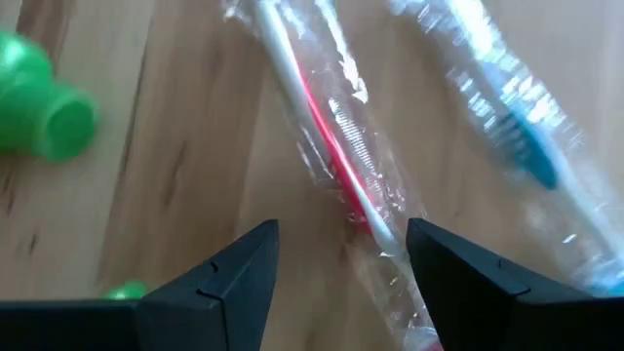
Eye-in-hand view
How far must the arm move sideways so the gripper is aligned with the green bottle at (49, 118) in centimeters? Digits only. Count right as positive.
-8.8
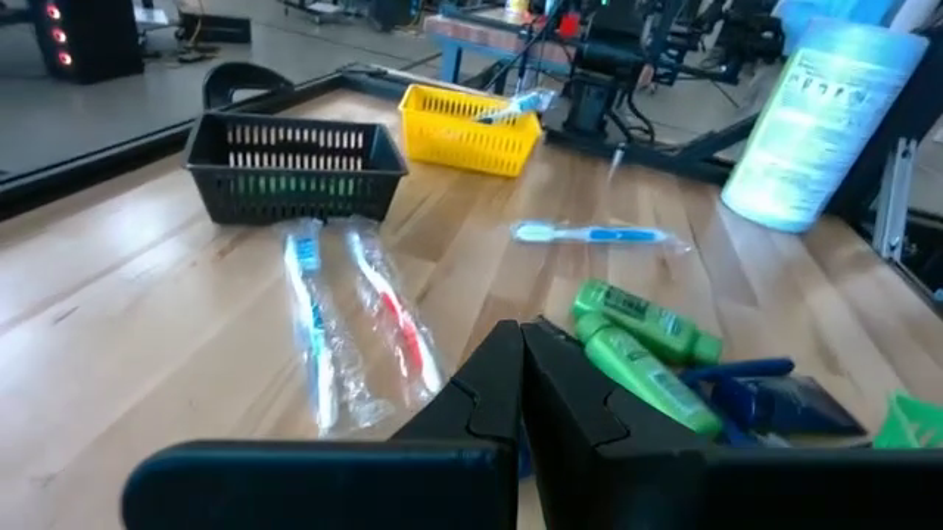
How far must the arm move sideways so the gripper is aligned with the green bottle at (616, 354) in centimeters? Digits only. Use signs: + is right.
+7.2
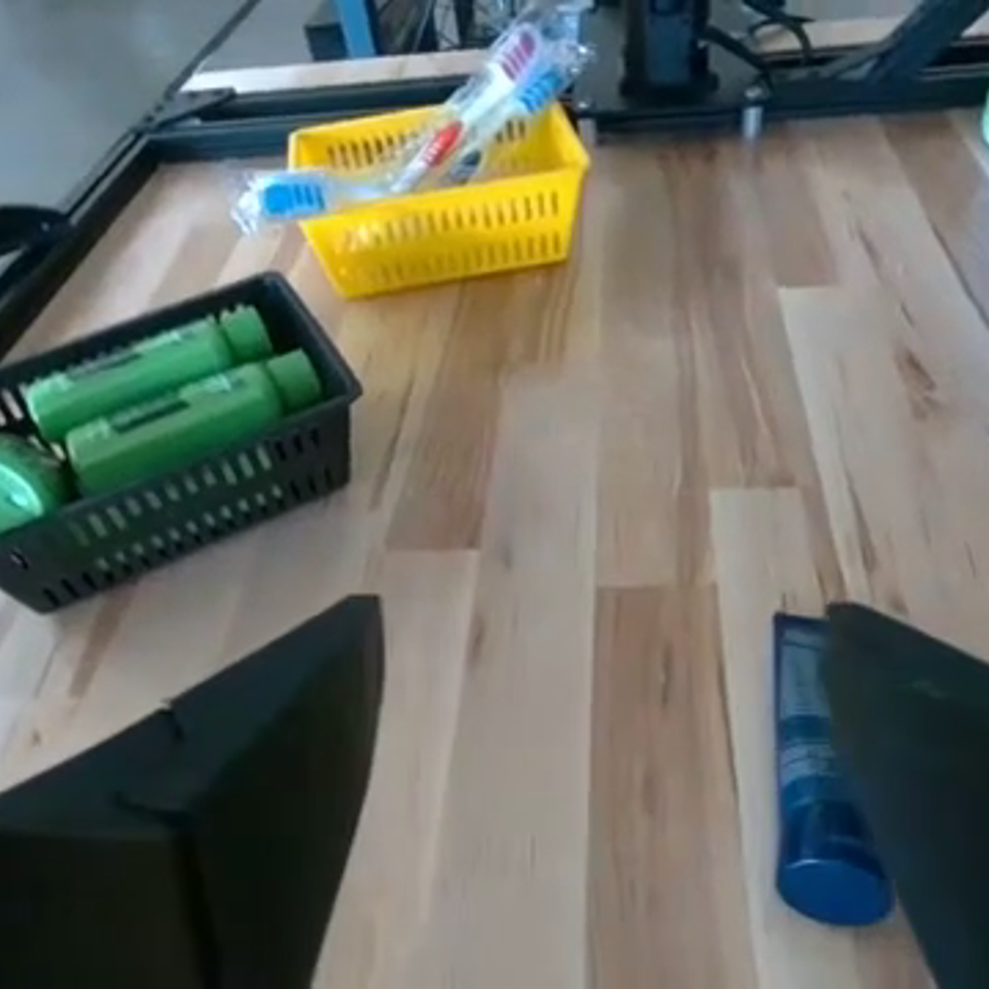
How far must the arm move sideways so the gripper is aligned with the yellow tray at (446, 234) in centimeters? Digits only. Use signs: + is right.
-5.3
